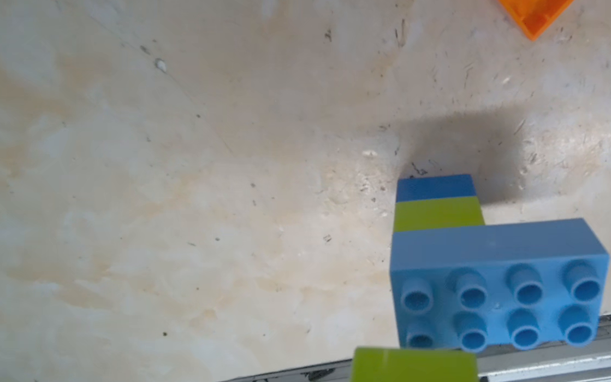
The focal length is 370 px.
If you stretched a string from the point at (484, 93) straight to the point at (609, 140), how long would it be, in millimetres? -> Roughly 53 mm.
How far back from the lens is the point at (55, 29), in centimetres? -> Maybe 15.8 cm.
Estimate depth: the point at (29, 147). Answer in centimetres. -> The camera is 18.6 cm from the point at (29, 147).
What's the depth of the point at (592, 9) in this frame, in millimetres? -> Estimated at 102 mm.
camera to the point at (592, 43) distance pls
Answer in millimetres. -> 106 mm or so.
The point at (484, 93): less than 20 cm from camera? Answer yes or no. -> yes
